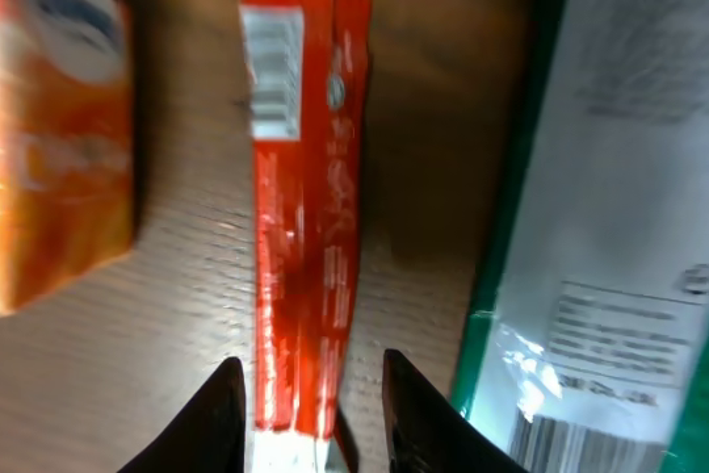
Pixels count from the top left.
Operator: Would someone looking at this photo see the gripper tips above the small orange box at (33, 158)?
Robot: No
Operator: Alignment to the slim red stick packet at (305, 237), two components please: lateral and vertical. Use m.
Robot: Right: 0.001 metres / up: 0.023 metres
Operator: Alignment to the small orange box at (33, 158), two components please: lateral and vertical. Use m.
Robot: Left: 0.054 metres / up: 0.050 metres
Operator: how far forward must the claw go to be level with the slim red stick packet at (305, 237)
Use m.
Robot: 0.033 metres
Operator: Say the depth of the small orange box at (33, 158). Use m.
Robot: 0.085 metres
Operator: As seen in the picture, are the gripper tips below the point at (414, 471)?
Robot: No
